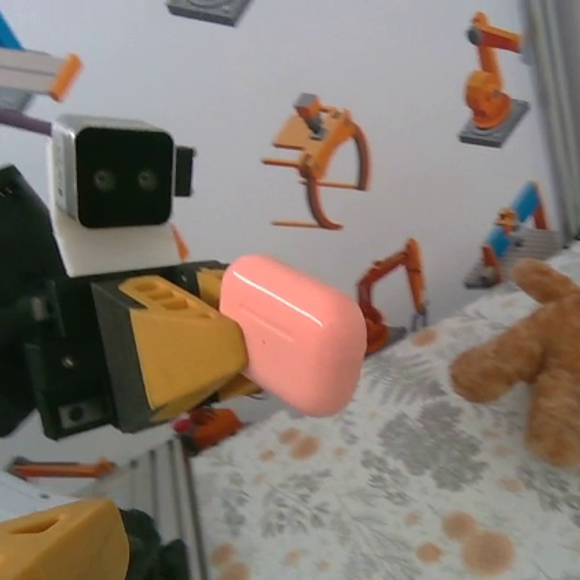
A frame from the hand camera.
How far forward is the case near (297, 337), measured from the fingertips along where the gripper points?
0.078 m
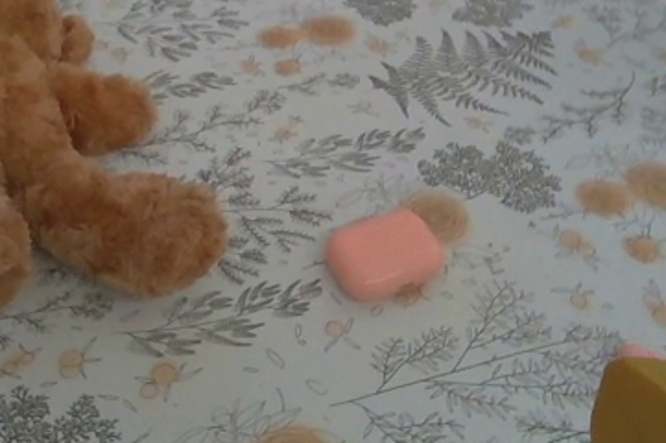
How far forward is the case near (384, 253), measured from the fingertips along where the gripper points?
0.253 m
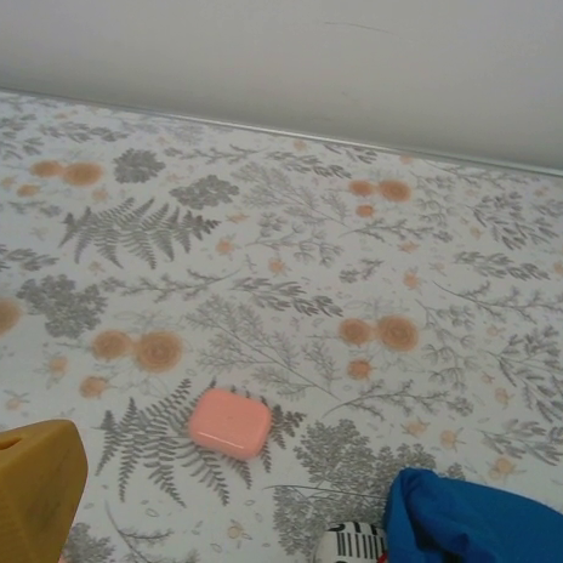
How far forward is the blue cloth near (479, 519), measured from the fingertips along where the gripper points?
0.145 m
